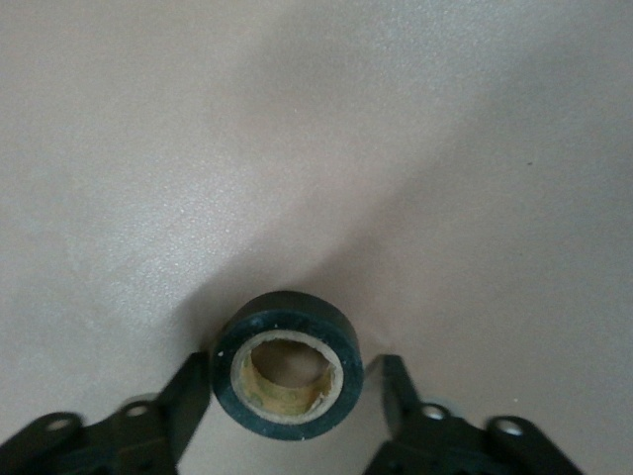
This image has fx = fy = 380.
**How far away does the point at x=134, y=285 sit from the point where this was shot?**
It's about 5.7 inches away.

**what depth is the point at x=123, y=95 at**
5.1 inches from the camera.

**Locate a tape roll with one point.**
x=288, y=365

